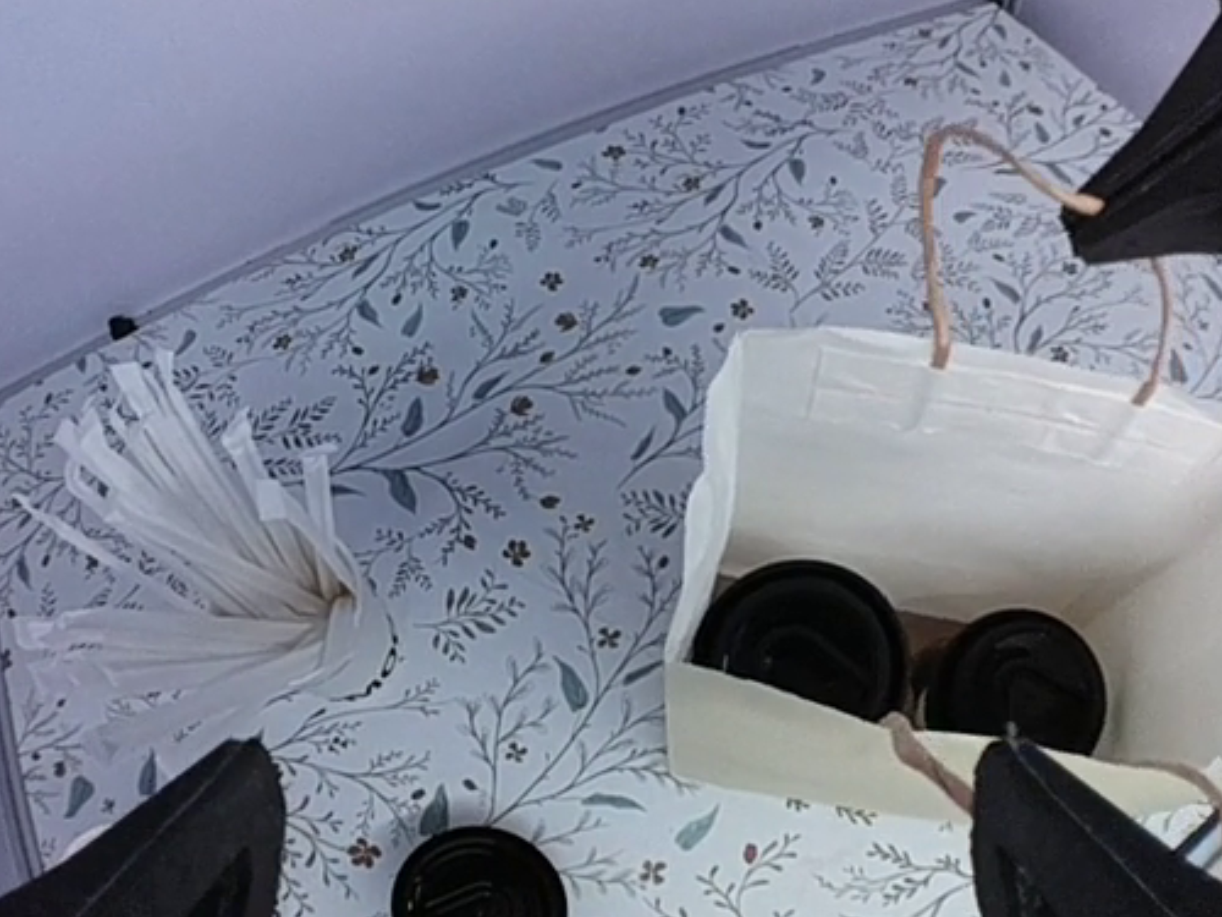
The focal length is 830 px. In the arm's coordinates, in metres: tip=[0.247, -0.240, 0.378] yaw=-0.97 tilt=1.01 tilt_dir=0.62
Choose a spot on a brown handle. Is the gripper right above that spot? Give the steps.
Brown handle: at (1083, 204)
Spot straight below the gripper: (647, 837)
Error right in the image ≈ 0.122 m
Error up in the image ≈ 0.139 m
Image right, in the arm's axes = (cos(yaw), sin(yaw)) = (cos(-0.97), sin(-0.97)) = (0.565, -0.825)
Image up, in the arm's axes = (-sin(yaw), cos(yaw)) = (0.825, 0.565)
Move = error right × image right + error up × image up = 0.122 × (0.565, -0.825) + 0.139 × (0.825, 0.565) = (0.184, -0.022) m
New position = tip + move = (0.247, -0.240) + (0.184, -0.022) = (0.431, -0.262) m
Length of the move = √(0.184² + (-0.022)²) = 0.185 m
Lined up (within 0.02 m)? 0.185 ≥ 0.02, so no
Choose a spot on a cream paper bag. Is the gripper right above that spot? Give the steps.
Cream paper bag: at (981, 485)
Spot straight below the gripper: (647, 837)
Error right in the image ≈ 0.134 m
Error up in the image ≈ 0.121 m
Image right, in the arm's axes = (cos(yaw), sin(yaw)) = (cos(-0.97), sin(-0.97)) = (0.565, -0.825)
Image up, in the arm's axes = (-sin(yaw), cos(yaw)) = (0.825, 0.565)
Move = error right × image right + error up × image up = 0.134 × (0.565, -0.825) + 0.121 × (0.825, 0.565) = (0.176, -0.042) m
New position = tip + move = (0.247, -0.240) + (0.176, -0.042) = (0.423, -0.282) m
Length of the move = √(0.176² + (-0.042)²) = 0.181 m
Lined up (within 0.02 m)? 0.181 ≥ 0.02, so no
